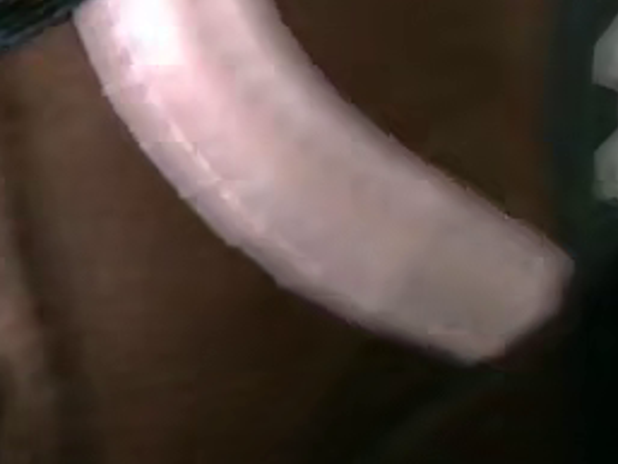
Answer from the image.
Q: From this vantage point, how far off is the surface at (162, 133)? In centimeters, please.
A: I'd say 7 cm.
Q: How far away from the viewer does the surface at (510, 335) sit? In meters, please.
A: Somewhere near 0.07 m.
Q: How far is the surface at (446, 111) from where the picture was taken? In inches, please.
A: 3 in or so.
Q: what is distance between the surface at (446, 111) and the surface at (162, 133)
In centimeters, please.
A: 2 cm or so.
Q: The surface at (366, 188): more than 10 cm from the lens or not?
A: No
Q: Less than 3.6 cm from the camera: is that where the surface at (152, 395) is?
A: No
